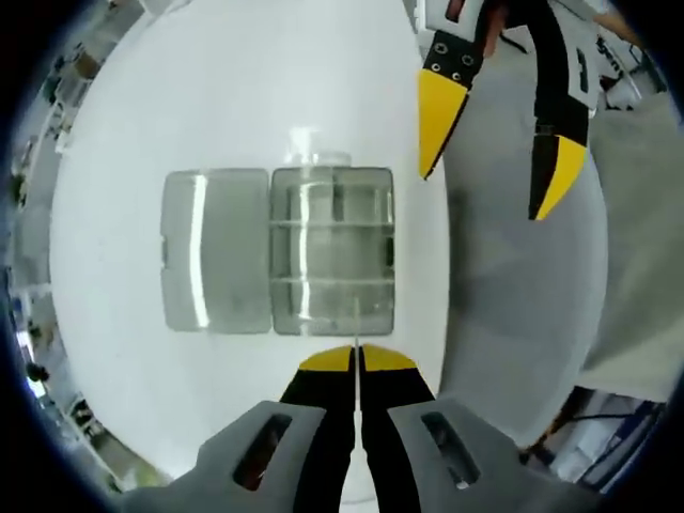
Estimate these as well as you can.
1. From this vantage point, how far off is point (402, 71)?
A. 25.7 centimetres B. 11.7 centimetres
A
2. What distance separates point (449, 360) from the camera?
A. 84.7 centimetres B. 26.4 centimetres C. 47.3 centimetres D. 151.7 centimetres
B
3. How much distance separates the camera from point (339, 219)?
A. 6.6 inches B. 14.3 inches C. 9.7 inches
C
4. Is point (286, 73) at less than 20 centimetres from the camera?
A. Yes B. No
B
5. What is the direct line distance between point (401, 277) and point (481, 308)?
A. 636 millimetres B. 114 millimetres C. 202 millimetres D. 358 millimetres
B
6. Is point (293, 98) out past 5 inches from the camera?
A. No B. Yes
B
